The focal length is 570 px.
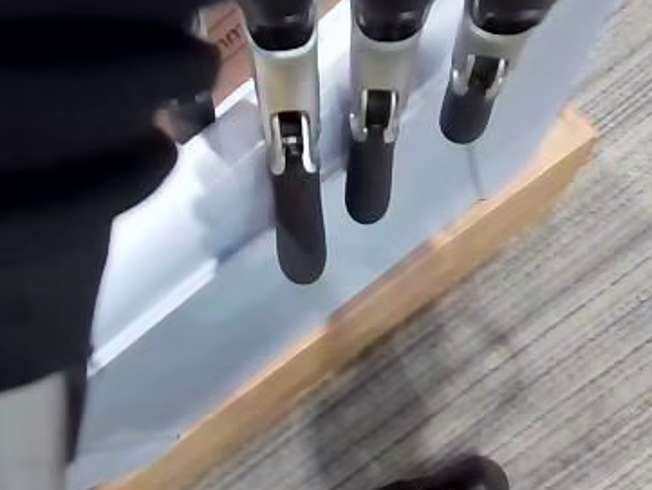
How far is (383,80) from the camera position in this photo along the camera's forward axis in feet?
0.43

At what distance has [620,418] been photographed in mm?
570

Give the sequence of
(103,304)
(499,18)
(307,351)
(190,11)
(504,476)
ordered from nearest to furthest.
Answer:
(190,11) → (499,18) → (103,304) → (307,351) → (504,476)

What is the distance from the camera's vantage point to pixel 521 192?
0.47 m

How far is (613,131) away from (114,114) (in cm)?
66.5

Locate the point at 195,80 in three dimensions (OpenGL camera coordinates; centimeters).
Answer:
(-1.6, 2.0, -7.0)

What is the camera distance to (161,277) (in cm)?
17.7

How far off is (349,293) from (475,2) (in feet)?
1.11

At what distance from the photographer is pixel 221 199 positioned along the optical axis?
0.530 ft

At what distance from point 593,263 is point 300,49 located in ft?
1.88

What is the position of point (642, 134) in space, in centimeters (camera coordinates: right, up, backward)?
(33.2, 11.6, -62.2)

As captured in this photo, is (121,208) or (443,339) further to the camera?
(443,339)

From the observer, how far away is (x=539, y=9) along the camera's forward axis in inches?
4.18

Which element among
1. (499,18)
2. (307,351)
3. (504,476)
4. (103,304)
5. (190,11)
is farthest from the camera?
(504,476)

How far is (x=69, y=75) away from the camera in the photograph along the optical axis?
54mm

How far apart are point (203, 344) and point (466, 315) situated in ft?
1.36

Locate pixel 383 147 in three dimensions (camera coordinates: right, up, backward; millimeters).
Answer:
(16, 27, -157)

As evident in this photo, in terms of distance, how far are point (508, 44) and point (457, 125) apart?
0.04 m

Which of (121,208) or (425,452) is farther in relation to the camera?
(425,452)

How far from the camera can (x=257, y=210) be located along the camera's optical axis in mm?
164

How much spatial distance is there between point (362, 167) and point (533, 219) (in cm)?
46.7

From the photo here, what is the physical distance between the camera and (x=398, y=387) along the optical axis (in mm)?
604

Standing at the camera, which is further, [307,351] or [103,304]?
[307,351]
